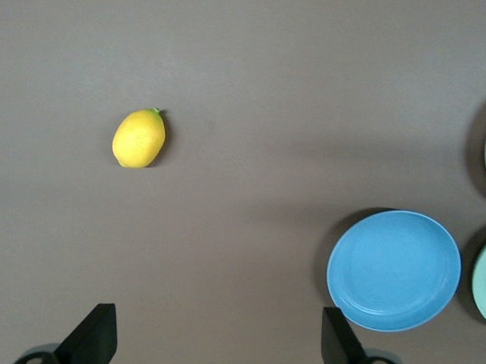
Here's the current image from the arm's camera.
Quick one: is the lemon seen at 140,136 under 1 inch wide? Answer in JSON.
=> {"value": false}
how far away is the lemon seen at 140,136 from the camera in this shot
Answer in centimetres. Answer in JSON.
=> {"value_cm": 47.1}
